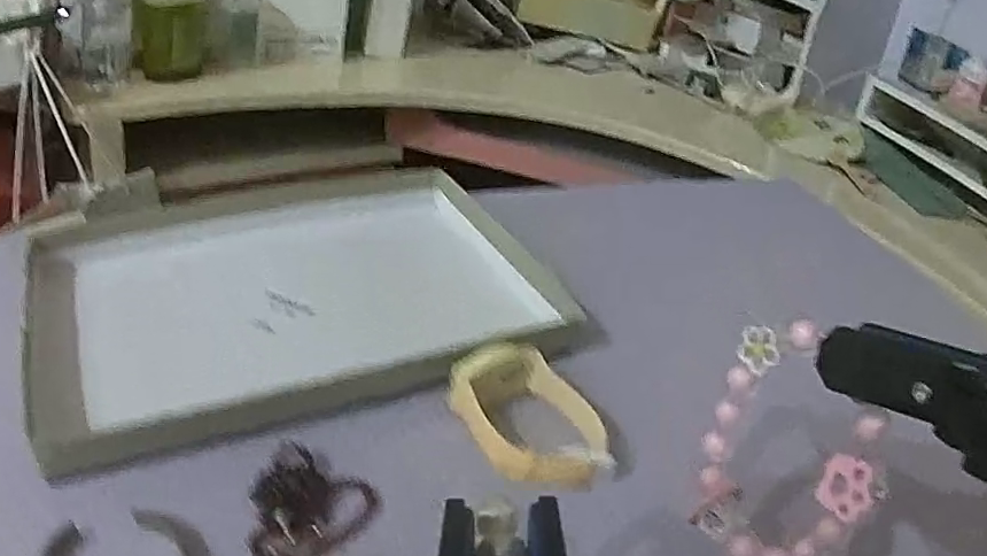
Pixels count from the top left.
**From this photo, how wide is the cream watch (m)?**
roughly 0.080 m

